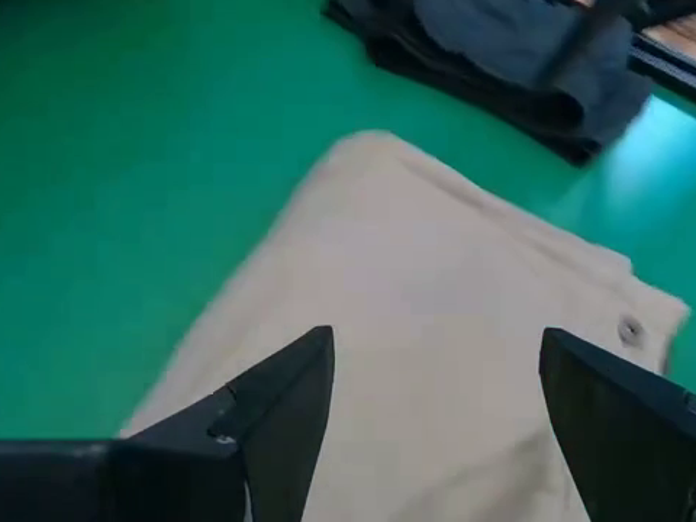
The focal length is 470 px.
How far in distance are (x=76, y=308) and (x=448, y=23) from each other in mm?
383

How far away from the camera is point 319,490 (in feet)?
0.752

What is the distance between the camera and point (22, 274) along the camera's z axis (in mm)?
273

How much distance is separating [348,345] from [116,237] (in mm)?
158

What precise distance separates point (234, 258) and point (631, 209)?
34.0 centimetres

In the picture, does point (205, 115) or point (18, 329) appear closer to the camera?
point (18, 329)

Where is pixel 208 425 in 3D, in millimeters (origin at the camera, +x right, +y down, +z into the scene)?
(-18, 22, 63)

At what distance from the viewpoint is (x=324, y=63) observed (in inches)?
17.14

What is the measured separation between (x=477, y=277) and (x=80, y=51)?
1.167 feet

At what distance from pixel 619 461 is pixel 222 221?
283mm

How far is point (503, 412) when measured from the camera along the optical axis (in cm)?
26.7

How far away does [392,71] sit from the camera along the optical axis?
17.58 inches

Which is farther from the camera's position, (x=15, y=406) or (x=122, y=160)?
(x=122, y=160)

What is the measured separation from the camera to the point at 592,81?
0.401 m

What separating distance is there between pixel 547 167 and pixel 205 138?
0.952ft

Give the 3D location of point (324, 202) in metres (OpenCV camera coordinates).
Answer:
(-0.016, -0.041, 0.330)

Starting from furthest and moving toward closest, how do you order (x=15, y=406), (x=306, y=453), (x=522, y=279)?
(x=522, y=279) > (x=15, y=406) > (x=306, y=453)

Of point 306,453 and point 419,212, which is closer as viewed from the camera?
point 306,453

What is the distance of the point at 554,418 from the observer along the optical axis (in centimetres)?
9.2

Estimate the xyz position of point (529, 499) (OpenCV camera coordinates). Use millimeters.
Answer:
(98, 129, 244)

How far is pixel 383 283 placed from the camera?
0.985 feet

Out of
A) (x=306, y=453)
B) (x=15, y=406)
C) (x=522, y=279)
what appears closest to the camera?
(x=306, y=453)

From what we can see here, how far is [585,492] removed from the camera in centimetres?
8.0
